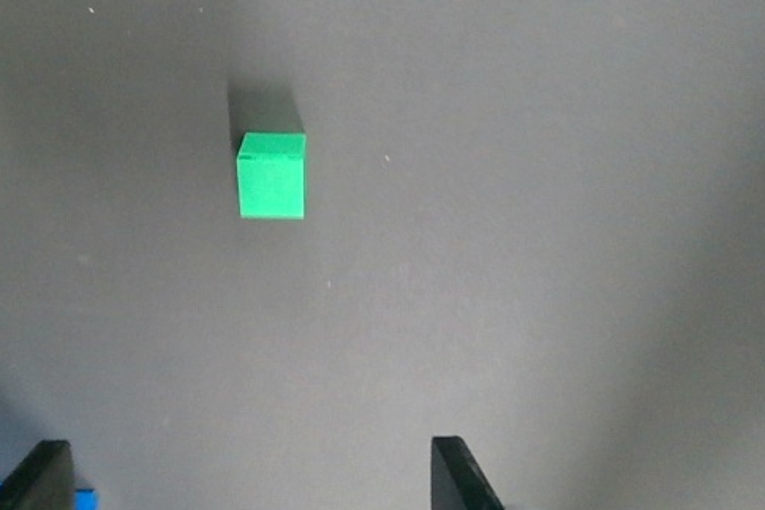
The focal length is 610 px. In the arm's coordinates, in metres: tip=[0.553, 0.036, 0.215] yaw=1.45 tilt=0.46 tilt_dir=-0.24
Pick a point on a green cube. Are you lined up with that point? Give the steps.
Green cube: pixel (272, 157)
Going straight down, the gripper lands at: (292, 179)
Offset right in the picture: about -0.011 m
Offset up in the picture: about 0.012 m
Picture right, in the arm's axes = (cos(yaw), sin(yaw)) = (cos(1.45), sin(1.45)) = (0.121, 0.993)
Picture up, in the arm's axes = (-sin(yaw), cos(yaw)) = (-0.993, 0.121)
Move = offset right * picture right + offset up * picture up = -0.011 * (0.121, 0.993) + 0.012 * (-0.993, 0.121) = (-0.013, -0.009) m
Goal = tip + move = (0.553, 0.036) + (-0.013, -0.009) = (0.540, 0.027) m
Length of the move = sqrt((-0.013)^2 + (-0.009)^2) = 0.016 m
Lined up (within 0.02 m)? 0.016 < 0.02, so yes
